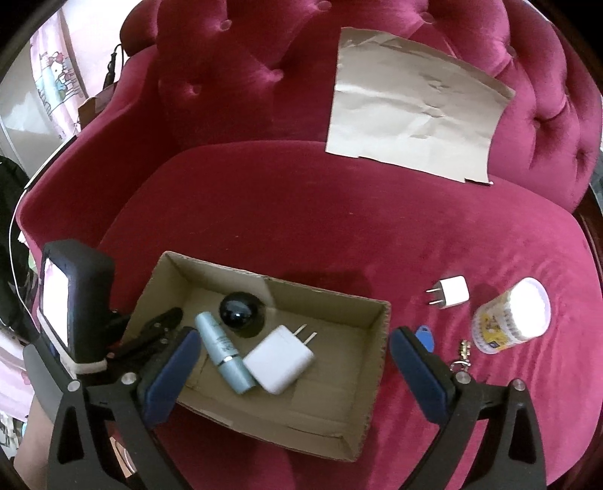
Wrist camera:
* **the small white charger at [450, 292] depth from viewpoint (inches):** 7.7
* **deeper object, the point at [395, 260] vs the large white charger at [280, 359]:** point at [395, 260]
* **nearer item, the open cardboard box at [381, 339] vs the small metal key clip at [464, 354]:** open cardboard box
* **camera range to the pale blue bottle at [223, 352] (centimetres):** 18.9
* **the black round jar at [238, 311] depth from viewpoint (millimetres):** 196
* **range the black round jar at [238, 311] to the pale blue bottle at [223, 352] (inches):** 1.6
